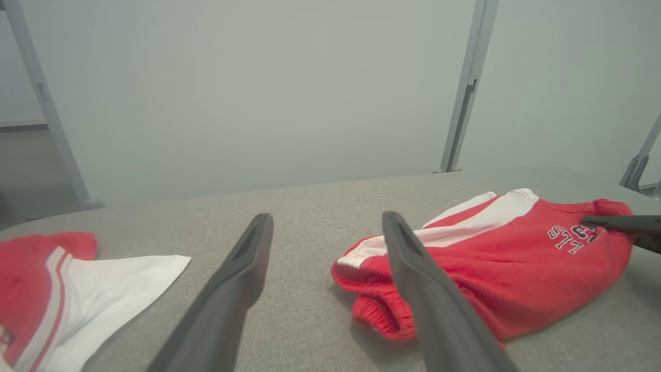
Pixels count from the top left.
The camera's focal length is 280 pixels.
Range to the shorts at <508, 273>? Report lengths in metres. Somewhere near 0.200 metres.
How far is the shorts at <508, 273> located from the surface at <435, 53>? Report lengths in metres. Approximately 0.647 metres.
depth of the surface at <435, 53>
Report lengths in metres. Estimated at 0.697 metres.
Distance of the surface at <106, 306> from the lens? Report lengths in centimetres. About 20.4 centimetres.
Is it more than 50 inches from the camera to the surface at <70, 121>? no
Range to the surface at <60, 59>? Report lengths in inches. 20.3 inches from the camera.
